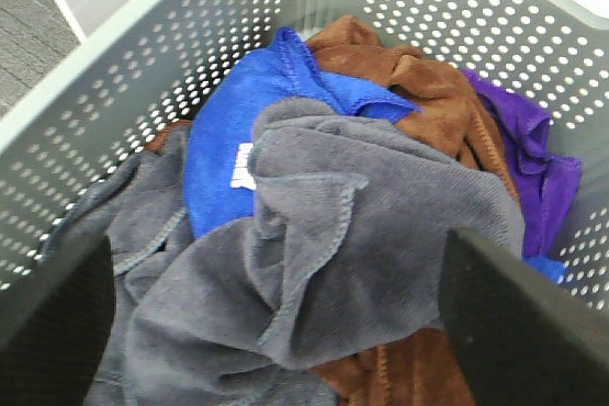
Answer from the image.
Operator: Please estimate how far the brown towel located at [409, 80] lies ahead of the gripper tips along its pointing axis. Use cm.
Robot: The brown towel located at [409, 80] is 20.7 cm ahead.
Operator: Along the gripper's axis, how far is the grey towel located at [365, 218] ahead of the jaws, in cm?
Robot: Around 12.9 cm forward.
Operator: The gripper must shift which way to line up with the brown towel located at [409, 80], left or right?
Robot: Easy: right.
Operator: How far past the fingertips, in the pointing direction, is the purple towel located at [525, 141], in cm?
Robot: 21.8 cm from the fingertips.
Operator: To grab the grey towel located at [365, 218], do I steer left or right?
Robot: I'm going with right.
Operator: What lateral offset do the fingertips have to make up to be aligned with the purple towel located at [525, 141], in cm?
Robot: Maybe 16.2 cm to the right.
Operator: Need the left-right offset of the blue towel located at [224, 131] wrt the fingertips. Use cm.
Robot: Best guess: 2.7 cm to the left.
